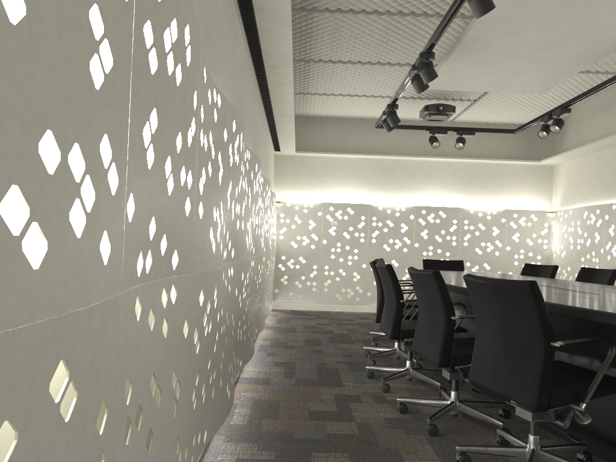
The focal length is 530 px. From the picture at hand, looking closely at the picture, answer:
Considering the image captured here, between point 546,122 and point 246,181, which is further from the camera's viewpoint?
point 546,122

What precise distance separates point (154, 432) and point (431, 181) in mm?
6321

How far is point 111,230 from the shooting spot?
0.82 meters

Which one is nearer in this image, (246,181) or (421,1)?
(246,181)

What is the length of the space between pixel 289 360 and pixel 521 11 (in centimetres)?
270

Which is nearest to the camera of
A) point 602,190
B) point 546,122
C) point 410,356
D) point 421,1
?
point 410,356

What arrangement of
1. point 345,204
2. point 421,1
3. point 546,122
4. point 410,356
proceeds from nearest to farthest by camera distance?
1. point 410,356
2. point 421,1
3. point 546,122
4. point 345,204

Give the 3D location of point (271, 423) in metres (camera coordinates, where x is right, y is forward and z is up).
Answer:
(-0.17, 2.52, -0.91)

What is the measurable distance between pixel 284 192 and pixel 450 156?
88.6 inches

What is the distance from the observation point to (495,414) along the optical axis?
2782 mm

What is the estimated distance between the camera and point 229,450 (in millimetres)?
2174

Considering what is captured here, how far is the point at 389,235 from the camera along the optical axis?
6.88 m

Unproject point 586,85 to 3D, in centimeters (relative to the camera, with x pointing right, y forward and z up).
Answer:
(269, 515, 141)

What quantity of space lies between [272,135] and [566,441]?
4.16 metres

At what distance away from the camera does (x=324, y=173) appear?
23.1ft

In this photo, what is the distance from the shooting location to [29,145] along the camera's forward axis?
56 centimetres

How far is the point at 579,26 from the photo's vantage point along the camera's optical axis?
9.97 feet

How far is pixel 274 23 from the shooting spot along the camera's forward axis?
2.84 m

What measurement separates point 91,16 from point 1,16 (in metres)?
0.40

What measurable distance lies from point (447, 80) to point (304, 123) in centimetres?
316

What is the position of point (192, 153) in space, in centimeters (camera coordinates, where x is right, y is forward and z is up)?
(-31, 144, 21)

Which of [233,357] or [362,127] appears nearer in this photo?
[233,357]

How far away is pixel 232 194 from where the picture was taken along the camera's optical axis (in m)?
2.33
